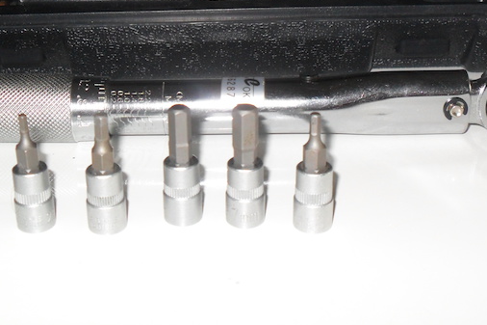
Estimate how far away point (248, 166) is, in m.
0.230
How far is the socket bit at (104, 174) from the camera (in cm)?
23.5
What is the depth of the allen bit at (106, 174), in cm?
23.5
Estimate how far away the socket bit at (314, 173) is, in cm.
23.3
